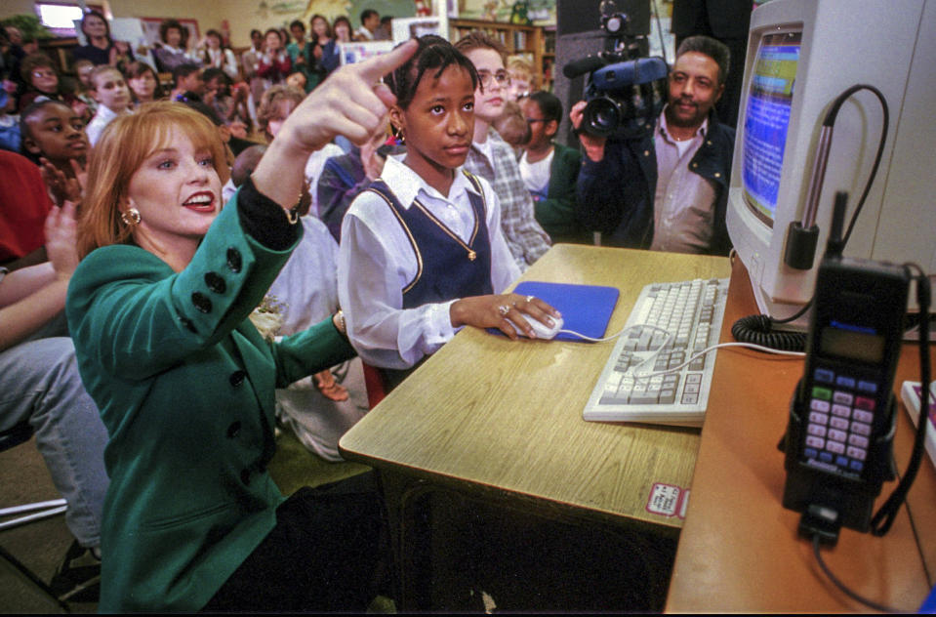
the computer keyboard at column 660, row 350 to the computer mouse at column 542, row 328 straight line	0.25 metres
